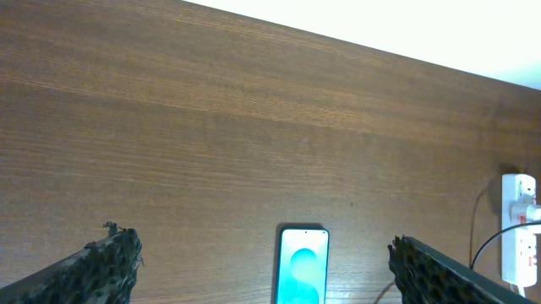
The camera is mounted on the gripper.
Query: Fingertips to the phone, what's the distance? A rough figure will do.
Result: Around 32cm.
